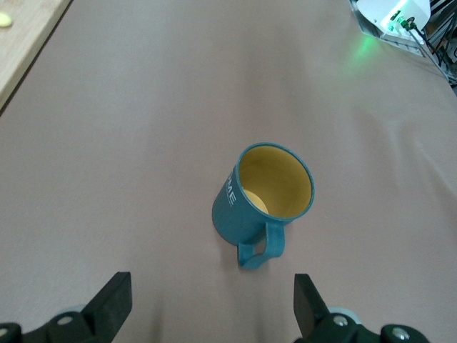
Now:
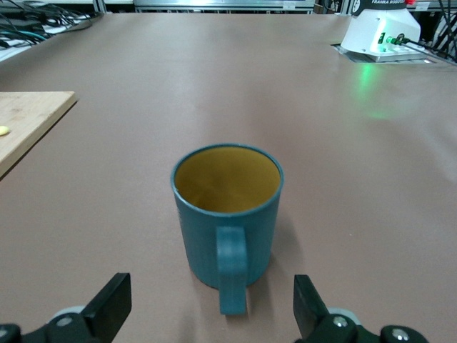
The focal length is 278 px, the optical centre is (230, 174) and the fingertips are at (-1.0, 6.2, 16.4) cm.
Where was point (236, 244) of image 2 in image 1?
[279, 238]
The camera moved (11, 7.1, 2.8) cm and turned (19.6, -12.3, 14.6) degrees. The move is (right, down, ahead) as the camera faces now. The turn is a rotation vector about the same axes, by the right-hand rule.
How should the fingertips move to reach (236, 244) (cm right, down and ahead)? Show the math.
Same point in image 1: (279, 238)
Lens distortion: small
Without the rotation = (279, 238) rotated by (-19.6, 12.3, -14.6) degrees = (389, 333)
Parallax in x = 389 - 236 = 153 px
Pixels from centre = 389 - 230 = 159 px
Depth = (focal length · move right - pixels from centre · move ahead) / parallax = (278 · 11 - 159 · 2.8) / 153 = (3058 - 445.2) / 153 = 2612.8 / 153 = 17.1 cm
Right of the camera = (x - centre x) · depth / focal length = (236 - 230) · 17.1 / 278 = 0.4 cm
Down from the camera = (y - centre y) · depth / focal length = (244 - 174) · 17.1 / 278 = 4.3 cm
Offset = (right, down, depth) - fingertips = (0.4, 4.3, 17.1) - (-1.0, 6.2, 16.4) = (1.4, -1.9, 0.7) cm
Would closing now pinch that exact spot? no
